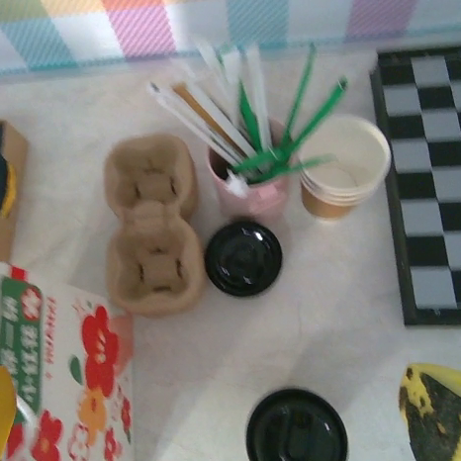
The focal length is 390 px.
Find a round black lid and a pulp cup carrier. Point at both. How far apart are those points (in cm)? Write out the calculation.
Round black lid: at (295, 433), depth ≈ 33.8 cm
Pulp cup carrier: at (152, 232), depth ≈ 44.4 cm
Gap in the image plane ≈ 22.4 cm
Depth gap = 44.4 − 33.8 = 10.6 cm
Straight-line distance = √(gap in the image plane² + depth gap²) = √(22.4² + 10.6²) = 24.8 cm
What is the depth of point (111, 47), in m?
0.628
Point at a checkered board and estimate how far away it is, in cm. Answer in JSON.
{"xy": [451, 178], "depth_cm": 44.7}
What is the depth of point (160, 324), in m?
0.485
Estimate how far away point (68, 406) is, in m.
0.310
